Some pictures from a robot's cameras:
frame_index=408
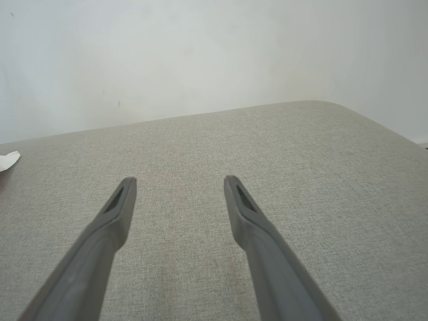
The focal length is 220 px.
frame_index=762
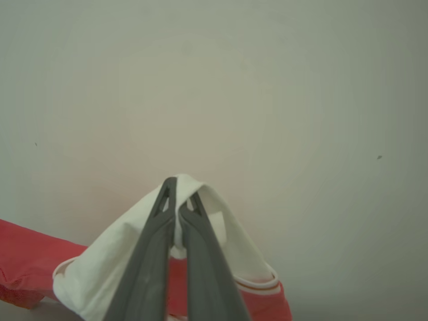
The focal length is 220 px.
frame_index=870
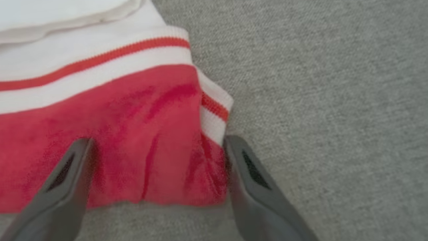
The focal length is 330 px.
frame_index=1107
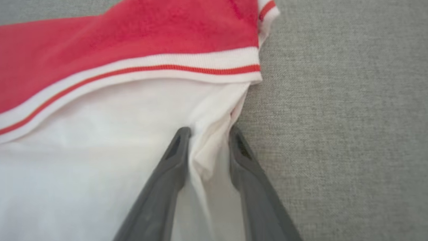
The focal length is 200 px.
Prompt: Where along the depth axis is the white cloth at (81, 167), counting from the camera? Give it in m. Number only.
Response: 0.095

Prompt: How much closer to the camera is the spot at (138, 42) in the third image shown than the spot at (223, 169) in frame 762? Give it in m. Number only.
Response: 0.281

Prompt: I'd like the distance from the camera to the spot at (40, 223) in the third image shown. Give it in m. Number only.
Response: 0.070

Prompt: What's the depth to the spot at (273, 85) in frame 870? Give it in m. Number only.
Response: 0.114

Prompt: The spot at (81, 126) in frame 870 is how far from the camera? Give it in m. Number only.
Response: 0.099

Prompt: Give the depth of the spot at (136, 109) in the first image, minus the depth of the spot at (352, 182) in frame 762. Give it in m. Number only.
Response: 0.216

